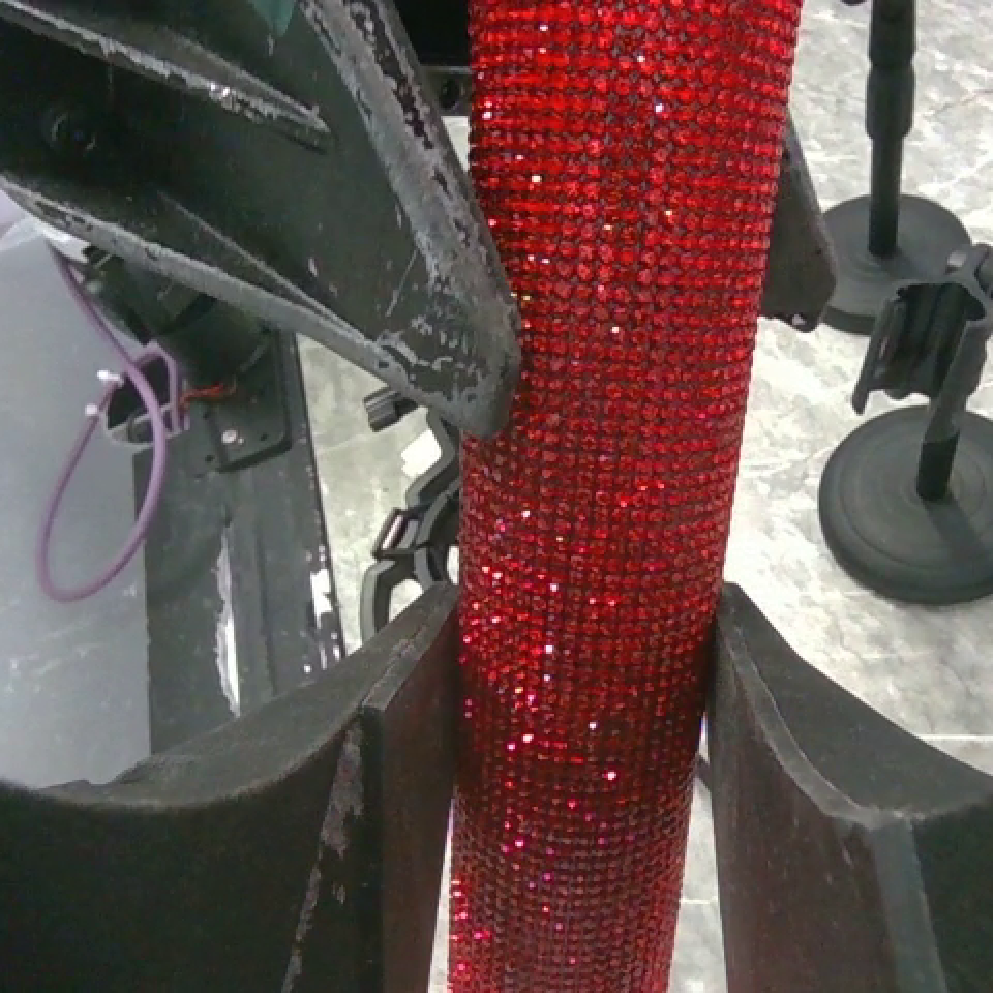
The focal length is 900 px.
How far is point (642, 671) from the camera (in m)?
0.114
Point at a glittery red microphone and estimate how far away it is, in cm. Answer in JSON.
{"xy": [632, 87], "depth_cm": 9.2}
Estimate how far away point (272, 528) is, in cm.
56.7
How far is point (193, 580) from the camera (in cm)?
55.7
